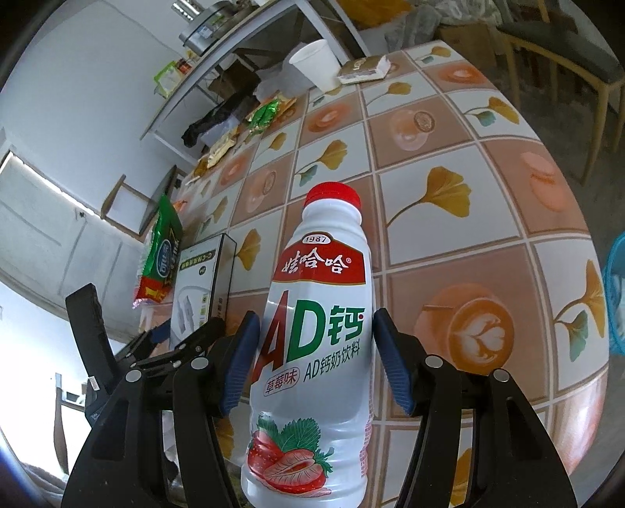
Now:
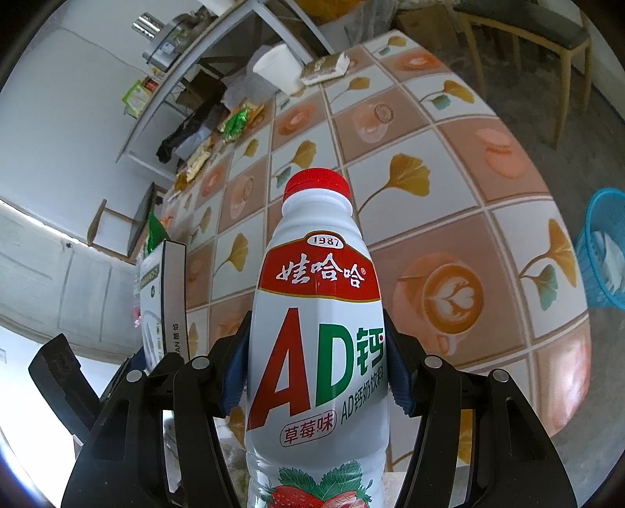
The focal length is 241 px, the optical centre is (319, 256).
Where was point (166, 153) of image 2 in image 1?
[191, 138]
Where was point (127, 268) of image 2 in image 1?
[137, 246]
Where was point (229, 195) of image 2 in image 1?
[248, 187]
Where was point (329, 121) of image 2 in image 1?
[364, 123]
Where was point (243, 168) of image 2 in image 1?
[267, 161]
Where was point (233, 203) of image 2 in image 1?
[251, 196]
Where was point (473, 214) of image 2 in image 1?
[514, 245]
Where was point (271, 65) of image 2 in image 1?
[309, 58]
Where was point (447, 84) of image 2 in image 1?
[493, 100]
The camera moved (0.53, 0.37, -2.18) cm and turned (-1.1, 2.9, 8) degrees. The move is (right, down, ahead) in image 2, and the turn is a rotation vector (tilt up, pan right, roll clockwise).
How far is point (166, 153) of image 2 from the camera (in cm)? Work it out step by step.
Match in image 1: (191, 138)
Lens distortion: too large to triangulate
Depth ≈ 113.6 cm
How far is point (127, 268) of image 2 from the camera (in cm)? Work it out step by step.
Match in image 1: (137, 246)
Lens distortion: too large to triangulate
Depth ≈ 143.9 cm
